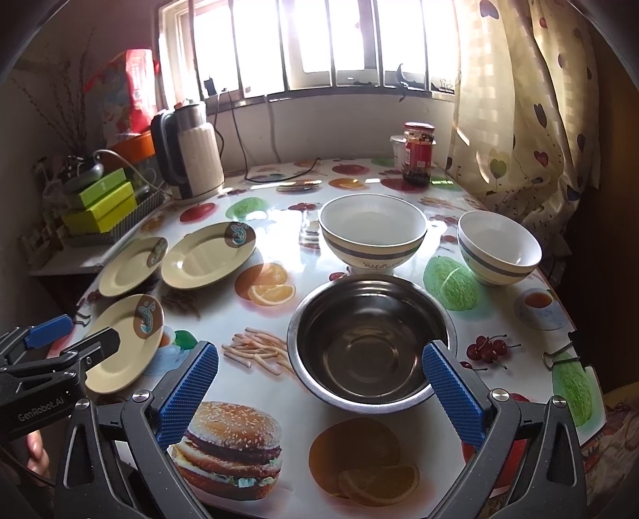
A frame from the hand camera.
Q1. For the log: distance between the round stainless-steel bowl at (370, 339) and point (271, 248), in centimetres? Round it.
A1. Roughly 19 cm in a straight line.

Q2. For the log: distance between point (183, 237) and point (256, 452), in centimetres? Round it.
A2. Roughly 38 cm in a straight line.

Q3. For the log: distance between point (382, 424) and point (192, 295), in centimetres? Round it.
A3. Roughly 25 cm in a straight line.

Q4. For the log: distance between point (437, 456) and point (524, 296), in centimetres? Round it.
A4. Roughly 22 cm in a straight line.

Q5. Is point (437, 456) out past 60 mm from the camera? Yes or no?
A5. Yes.

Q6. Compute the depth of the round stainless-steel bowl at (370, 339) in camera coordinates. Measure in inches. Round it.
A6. Approximately 8 in.

